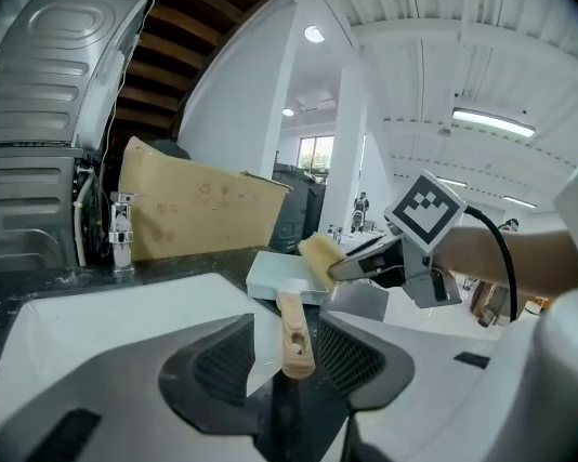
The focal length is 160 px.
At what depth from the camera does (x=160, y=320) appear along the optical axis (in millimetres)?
196

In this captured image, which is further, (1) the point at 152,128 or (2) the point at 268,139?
(1) the point at 152,128

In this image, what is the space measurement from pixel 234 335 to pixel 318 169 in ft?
18.237

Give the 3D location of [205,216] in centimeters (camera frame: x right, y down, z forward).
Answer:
(-24.8, -4.3, 45.0)

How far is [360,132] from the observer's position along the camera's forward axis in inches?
54.93

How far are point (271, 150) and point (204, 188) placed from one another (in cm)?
59.8

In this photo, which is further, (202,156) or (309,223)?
(309,223)

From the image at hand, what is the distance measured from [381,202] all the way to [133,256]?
5.815 meters

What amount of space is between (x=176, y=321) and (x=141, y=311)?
73mm

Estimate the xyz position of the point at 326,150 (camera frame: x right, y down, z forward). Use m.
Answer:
(1.218, -2.599, 4.957)

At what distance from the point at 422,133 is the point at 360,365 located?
153.32 inches

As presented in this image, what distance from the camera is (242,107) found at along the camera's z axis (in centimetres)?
95.8

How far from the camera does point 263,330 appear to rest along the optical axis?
0.769 feet

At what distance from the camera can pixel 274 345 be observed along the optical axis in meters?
0.203

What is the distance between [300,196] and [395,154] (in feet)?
13.570

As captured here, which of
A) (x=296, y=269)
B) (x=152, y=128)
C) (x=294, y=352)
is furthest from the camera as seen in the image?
(x=152, y=128)

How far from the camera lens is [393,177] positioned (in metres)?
4.793

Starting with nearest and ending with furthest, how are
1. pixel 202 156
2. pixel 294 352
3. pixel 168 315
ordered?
pixel 294 352 → pixel 168 315 → pixel 202 156

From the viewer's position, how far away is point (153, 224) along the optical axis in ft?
1.145

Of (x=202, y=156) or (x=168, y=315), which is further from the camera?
(x=202, y=156)

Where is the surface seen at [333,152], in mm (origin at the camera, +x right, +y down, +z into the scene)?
(443, -776, 1496)

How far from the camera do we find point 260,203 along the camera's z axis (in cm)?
59.7

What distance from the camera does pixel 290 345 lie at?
13.8 centimetres
